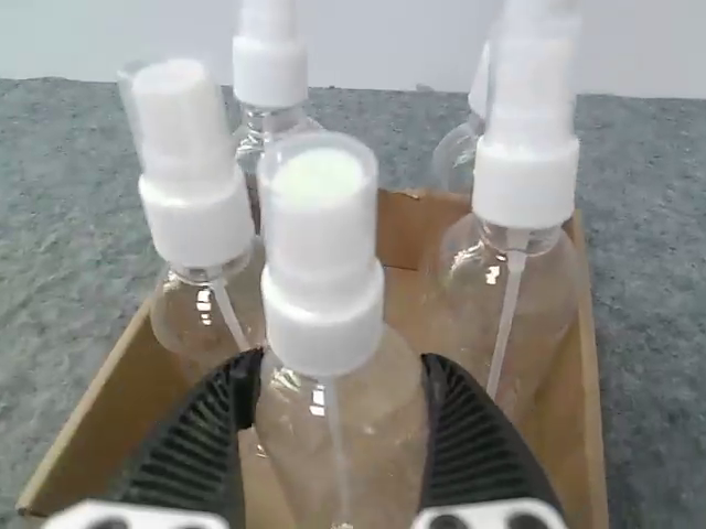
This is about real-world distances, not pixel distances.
<question>Kindly provide the distance between the spot at (341, 62) and the spot at (224, 472). Reply in plain English.</question>
<answer>Best guess: 426 mm.</answer>
<question>Find the depth of the spot at (121, 208). Reply in plain English.</question>
<answer>I'd say 352 mm.</answer>
<question>Which object lies further away from the lens, the spot at (124, 414) or the spot at (448, 455)? Reply in plain English.</question>
<answer>That's the spot at (124, 414).</answer>
